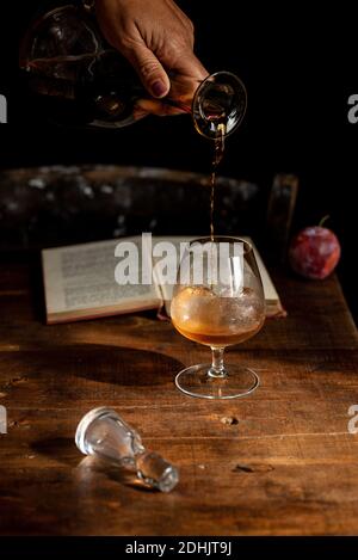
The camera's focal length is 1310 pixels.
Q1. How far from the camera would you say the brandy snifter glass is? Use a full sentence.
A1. The range from the camera to the brandy snifter glass is 1047 mm.

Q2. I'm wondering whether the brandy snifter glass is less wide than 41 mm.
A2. No.

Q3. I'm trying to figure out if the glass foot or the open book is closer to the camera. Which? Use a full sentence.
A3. Between the open book and the glass foot, the nearer to the camera turns out to be the glass foot.

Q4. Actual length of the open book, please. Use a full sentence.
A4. The physical length of the open book comes to roughly 220 mm.

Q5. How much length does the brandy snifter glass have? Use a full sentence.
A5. The maximum extent of the brandy snifter glass is roughly 130 mm.

